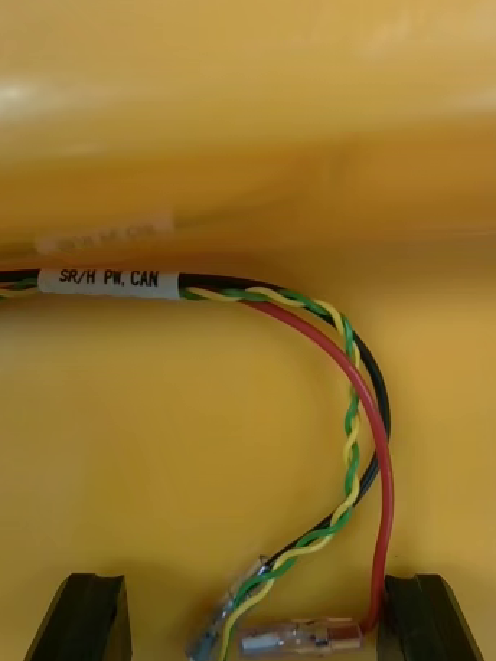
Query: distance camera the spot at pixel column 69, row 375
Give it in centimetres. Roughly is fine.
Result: It's 10 cm away.
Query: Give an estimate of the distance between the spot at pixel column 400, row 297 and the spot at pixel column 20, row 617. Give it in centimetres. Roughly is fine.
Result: About 9 cm.
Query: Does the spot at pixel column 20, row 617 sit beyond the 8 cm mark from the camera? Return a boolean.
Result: True
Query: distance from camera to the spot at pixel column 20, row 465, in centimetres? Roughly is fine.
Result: The camera is 10 cm from the spot at pixel column 20, row 465.
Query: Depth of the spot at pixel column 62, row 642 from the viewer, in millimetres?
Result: Close to 85 mm.
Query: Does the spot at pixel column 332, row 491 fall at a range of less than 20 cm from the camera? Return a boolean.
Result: True
